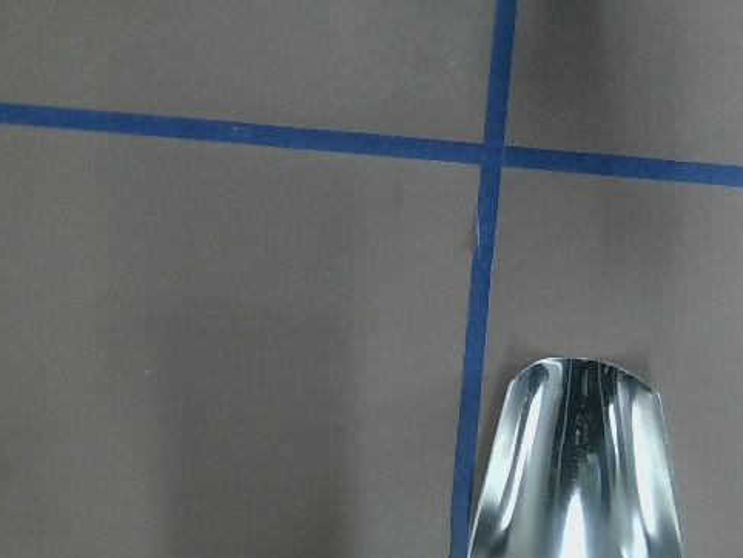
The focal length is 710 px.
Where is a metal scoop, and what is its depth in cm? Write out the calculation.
Position in the image: (578, 523)
Endpoints: (469, 548), (682, 548)
Span in the image = 682 - 469 = 213 px
Real span ≈ 10.0 cm
Depth = focal length × real span / span in the image = 710 × 10.0 / 213 = 33.3 cm
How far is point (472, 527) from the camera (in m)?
0.35
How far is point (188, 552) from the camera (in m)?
0.35
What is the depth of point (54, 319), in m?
0.34
